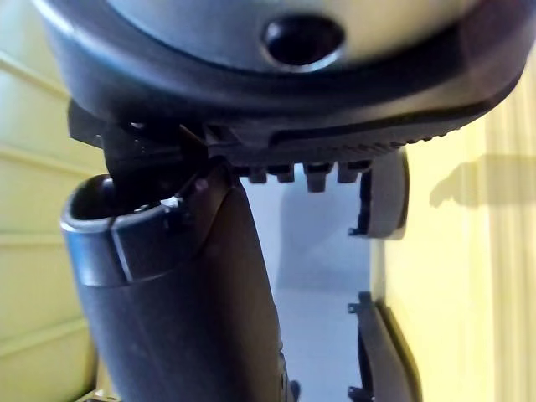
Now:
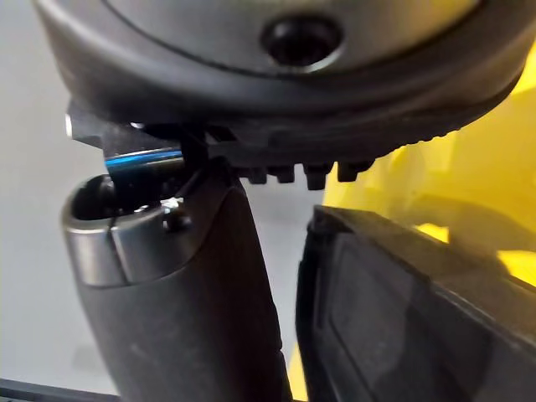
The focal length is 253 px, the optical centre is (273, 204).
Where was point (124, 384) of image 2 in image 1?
on the gripper
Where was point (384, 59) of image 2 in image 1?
on the gripper
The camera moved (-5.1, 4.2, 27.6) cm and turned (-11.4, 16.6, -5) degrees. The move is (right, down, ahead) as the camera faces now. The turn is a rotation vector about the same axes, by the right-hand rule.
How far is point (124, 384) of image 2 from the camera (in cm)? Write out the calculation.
Match in image 1: it moves with the camera, so can't triangulate
Estimated depth ≈ 6.1 cm
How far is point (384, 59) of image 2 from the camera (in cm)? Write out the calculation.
Match in image 1: it moves with the camera, so can't triangulate
Estimated depth ≈ 4.8 cm
